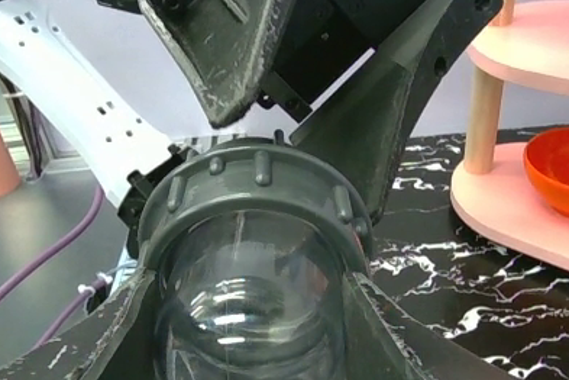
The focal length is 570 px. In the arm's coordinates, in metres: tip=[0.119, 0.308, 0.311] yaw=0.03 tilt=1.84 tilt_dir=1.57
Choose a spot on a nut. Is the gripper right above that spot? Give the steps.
Nut: at (249, 200)
Going straight down, the gripper lands at: (255, 280)
Gap right in the image ≈ 0.002 m
Gap up in the image ≈ -0.001 m
Image right, in the arm's axes = (cos(yaw), sin(yaw)) = (cos(0.03), sin(0.03)) = (1.000, 0.030)
Image up, in the arm's axes = (-sin(yaw), cos(yaw)) = (-0.030, 1.000)
Move = gap right · image right + gap up · image up = 0.002 · (1.000, 0.030) + (-0.001) · (-0.030, 1.000) = (0.002, -0.001) m
New position = tip + move = (0.119, 0.308) + (0.002, -0.001) = (0.121, 0.307) m
Length of the move = √(0.002² + (-0.001)²) = 0.002 m
Lined up (within 0.02 m)? 0.002 < 0.02, so yes
